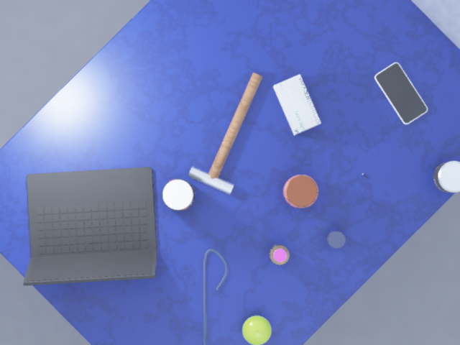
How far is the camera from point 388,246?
428.4cm

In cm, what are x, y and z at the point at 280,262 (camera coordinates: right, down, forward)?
(11.9, 21.3, 418.6)

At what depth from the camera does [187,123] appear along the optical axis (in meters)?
4.29

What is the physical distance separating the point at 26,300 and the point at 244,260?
0.90m

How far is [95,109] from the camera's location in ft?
14.07

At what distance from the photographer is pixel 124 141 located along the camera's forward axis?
4.29 m

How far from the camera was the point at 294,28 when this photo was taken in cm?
429.3

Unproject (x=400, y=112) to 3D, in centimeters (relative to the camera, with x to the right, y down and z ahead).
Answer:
(41.2, -14.5, 428.1)

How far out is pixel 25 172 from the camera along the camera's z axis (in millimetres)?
4287

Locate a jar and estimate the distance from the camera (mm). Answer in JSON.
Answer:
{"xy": [300, 191], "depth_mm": 4148}

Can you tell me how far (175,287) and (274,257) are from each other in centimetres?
27.6

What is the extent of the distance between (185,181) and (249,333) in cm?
39.2

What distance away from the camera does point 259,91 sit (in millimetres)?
4290

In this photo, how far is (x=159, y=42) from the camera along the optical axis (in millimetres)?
4292

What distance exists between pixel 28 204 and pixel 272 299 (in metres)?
0.63

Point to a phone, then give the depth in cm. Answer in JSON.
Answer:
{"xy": [401, 93], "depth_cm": 428.2}
